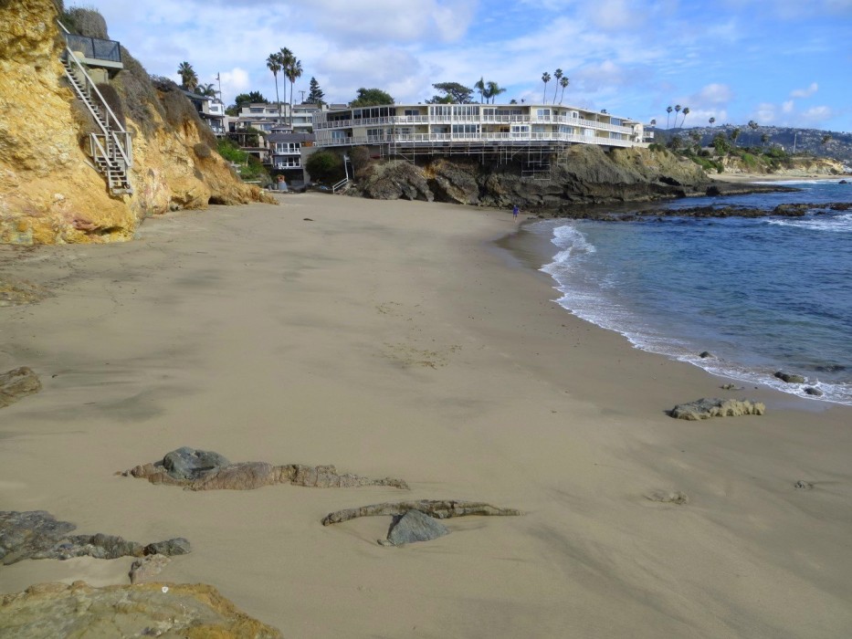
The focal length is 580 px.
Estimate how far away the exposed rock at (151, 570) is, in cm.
344.7
